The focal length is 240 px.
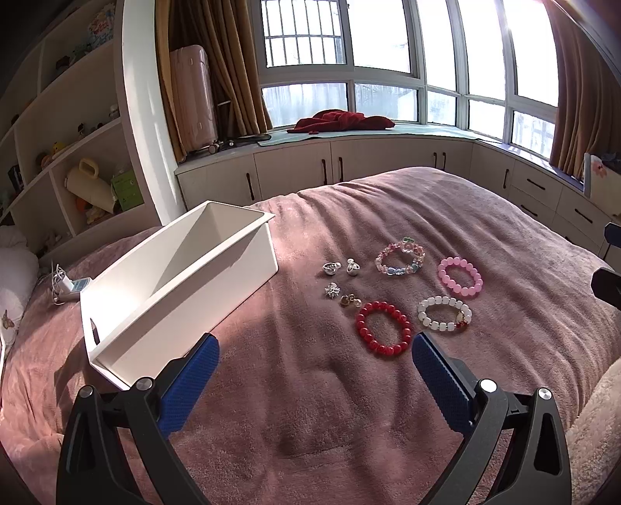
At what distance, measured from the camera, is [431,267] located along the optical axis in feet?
1.061

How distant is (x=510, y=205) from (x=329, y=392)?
22.40 inches

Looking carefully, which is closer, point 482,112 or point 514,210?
point 514,210

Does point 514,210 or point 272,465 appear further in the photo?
point 514,210

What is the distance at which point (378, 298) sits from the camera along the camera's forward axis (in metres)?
0.293

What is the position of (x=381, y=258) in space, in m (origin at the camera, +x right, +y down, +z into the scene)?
(0.102, -0.014, 0.344)

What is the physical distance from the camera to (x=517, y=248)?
0.996 feet

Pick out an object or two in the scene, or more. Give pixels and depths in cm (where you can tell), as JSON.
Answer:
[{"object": "white bead bracelet", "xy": [444, 315]}, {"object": "red bead bracelet", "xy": [383, 329]}, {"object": "multicolour bracelet", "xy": [400, 259]}, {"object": "bed blanket", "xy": [311, 408], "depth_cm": 19.5}, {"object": "pink bead bracelet", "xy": [460, 277]}, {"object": "empty white box", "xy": [186, 280], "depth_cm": 23.8}]

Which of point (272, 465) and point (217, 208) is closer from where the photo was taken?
point (272, 465)

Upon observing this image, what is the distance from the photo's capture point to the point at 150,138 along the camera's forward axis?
0.583m

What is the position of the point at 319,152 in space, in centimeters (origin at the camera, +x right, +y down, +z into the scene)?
(3.1, -53.1, 100.2)

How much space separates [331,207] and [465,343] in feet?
1.242

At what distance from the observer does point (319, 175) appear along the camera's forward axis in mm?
1066

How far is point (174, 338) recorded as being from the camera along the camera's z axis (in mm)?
243

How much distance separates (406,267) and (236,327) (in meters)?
0.245

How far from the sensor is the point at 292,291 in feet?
1.068

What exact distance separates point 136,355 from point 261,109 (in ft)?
4.709

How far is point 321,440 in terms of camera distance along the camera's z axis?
6.74 inches
